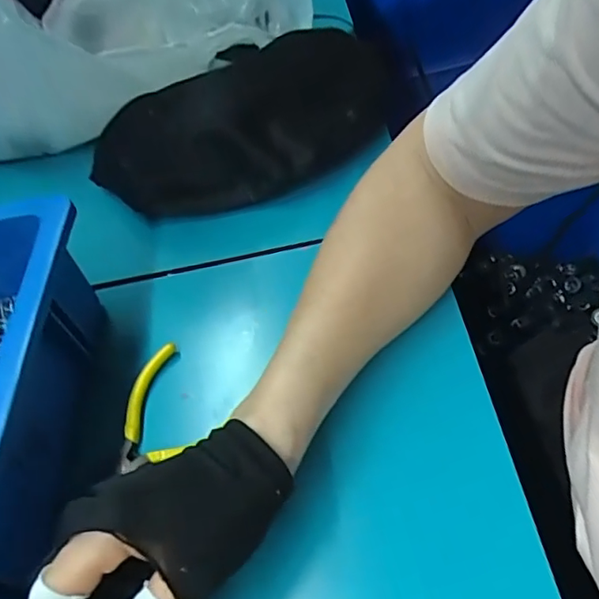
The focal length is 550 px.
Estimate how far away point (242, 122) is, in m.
0.417
